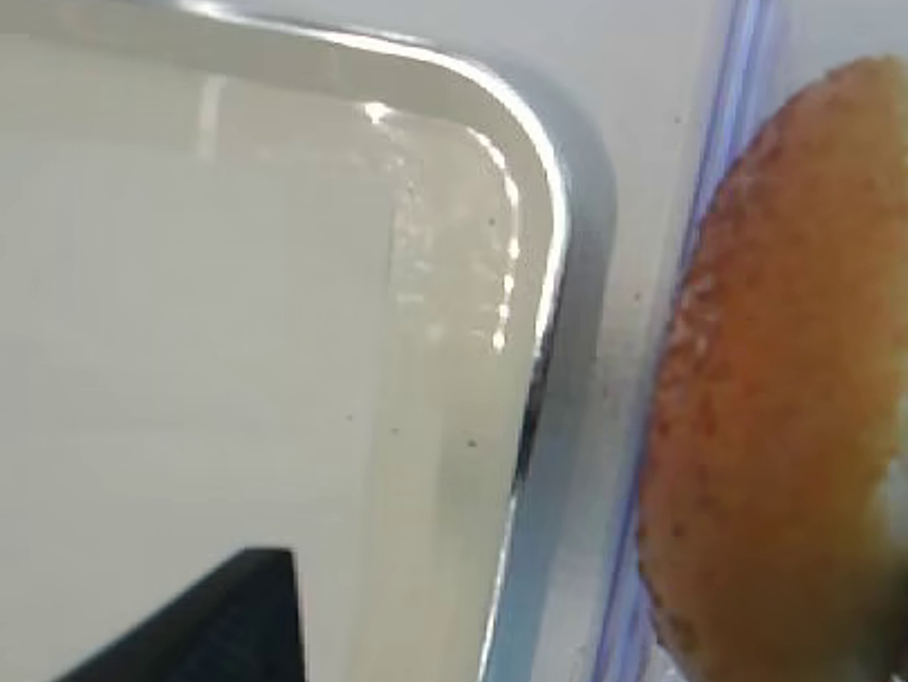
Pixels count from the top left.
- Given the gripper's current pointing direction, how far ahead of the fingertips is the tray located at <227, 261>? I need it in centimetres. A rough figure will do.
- 10 centimetres
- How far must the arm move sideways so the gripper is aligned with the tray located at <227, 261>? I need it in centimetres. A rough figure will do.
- 7 centimetres to the left
